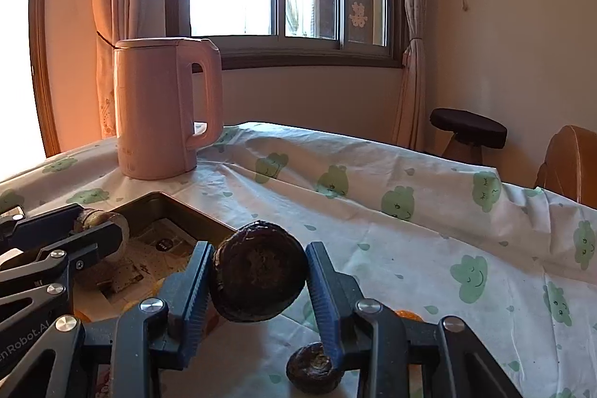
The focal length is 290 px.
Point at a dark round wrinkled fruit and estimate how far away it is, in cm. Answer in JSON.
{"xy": [260, 284], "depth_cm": 10.1}
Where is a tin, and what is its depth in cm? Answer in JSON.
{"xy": [177, 209], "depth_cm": 29.7}
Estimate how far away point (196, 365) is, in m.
0.170
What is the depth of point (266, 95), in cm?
140.3
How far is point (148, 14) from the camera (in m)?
0.917
